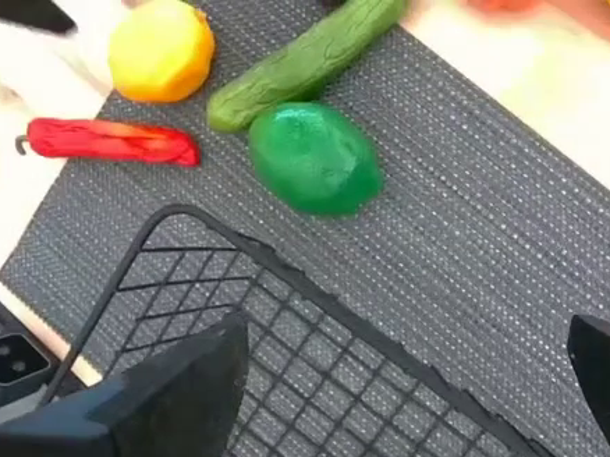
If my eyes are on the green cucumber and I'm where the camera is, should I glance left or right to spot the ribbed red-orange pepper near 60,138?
Left.
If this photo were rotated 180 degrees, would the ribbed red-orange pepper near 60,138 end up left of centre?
No.
